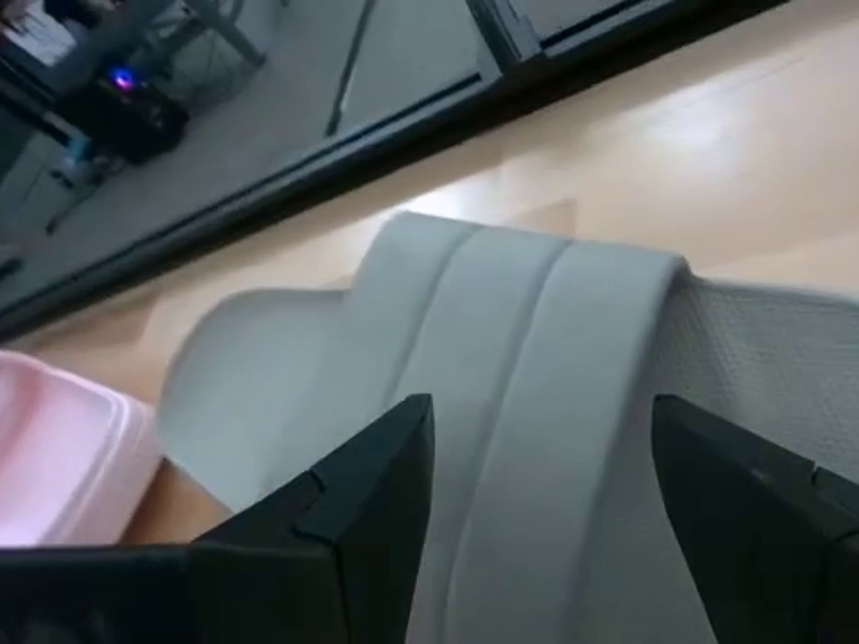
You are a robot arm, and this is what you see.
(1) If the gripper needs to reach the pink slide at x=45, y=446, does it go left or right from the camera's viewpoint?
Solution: left
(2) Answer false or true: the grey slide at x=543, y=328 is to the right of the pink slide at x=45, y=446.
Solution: true
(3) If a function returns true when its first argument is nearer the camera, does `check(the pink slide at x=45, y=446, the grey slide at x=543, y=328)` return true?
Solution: no
